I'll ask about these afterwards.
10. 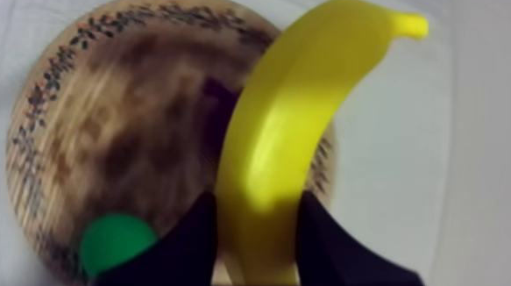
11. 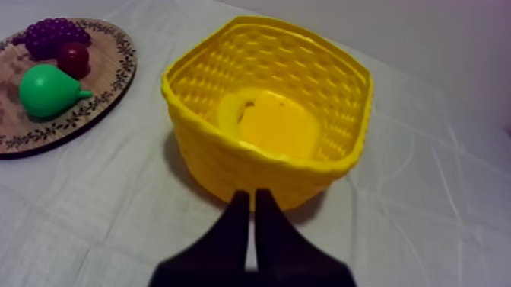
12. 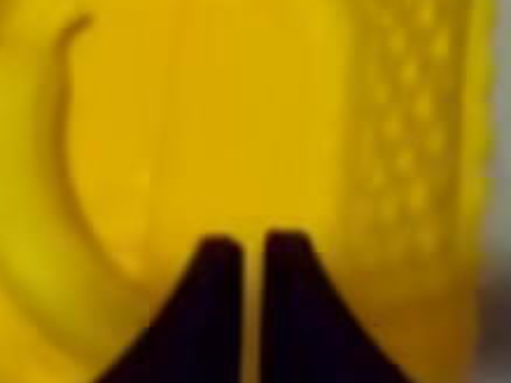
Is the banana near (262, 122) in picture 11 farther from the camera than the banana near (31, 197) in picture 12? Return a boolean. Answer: True
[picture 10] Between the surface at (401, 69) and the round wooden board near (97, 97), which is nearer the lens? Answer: The round wooden board near (97, 97).
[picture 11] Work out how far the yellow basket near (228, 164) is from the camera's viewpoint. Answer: ~22.2 centimeters.
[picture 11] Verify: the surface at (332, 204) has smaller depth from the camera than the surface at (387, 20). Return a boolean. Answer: True
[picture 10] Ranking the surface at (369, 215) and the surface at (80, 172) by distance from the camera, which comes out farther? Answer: The surface at (369, 215).
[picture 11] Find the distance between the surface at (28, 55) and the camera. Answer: ~34.6 centimeters.
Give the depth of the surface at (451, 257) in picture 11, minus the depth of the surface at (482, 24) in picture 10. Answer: -6.6 centimeters.
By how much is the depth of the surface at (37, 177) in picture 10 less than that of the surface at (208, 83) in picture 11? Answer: 8.0 centimeters.
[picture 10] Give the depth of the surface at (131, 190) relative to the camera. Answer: ~27.6 centimeters.
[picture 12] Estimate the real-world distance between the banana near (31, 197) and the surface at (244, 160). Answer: ~7.3 centimeters.
